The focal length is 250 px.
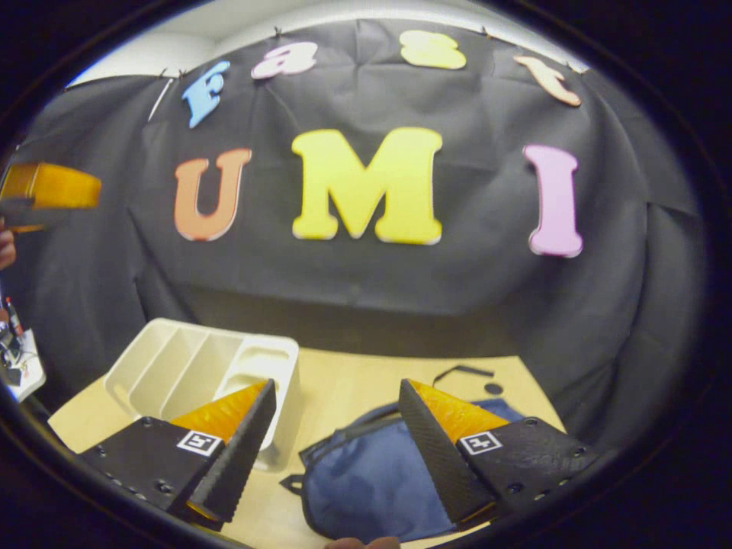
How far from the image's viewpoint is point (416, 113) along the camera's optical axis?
487mm

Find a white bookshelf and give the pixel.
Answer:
(196,366)

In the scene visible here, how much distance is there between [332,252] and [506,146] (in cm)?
54.6

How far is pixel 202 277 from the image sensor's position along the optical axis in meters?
0.623

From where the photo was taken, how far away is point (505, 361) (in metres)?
0.646

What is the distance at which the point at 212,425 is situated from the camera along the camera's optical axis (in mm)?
70

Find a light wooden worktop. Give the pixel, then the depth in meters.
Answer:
[352, 381], 0.559 meters

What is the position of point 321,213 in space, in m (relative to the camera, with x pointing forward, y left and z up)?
(0.590, 0.104, 0.170)

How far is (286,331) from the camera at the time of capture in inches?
27.17

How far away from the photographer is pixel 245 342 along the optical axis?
0.369 metres

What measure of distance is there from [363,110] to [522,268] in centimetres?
57.5

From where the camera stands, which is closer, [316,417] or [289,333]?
[316,417]

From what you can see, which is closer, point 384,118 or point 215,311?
point 384,118

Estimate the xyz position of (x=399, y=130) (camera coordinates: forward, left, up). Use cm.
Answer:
(50.4, -9.1, 38.7)

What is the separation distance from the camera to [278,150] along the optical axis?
557 millimetres

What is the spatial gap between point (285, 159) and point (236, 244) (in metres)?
0.292

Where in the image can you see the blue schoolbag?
(367, 473)

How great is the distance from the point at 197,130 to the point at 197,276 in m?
0.529

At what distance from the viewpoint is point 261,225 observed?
61.3 centimetres

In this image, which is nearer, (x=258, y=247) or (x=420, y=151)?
(x=420, y=151)
